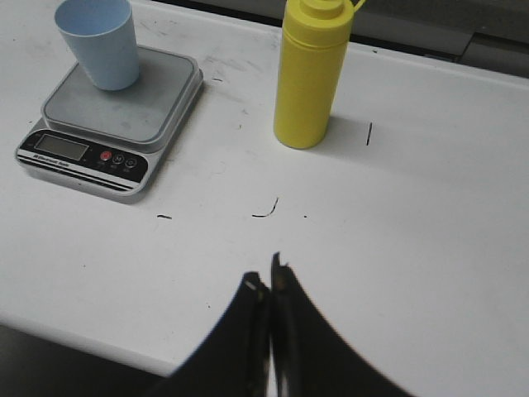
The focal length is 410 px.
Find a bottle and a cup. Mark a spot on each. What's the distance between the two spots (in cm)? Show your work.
Bottle: pixel (316, 25), depth ≈ 34.7 cm
Cup: pixel (97, 45), depth ≈ 40.2 cm
Difference in the image plane ≈ 20.7 cm
Depth difference = 40.2 − 34.7 = 5.5 cm
Straight-line distance = √(difference in the image plane² + depth difference²) = √(20.7² + 5.5²) = 21.4 cm
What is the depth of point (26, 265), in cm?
39.0
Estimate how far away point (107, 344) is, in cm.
35.5
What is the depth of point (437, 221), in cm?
43.6
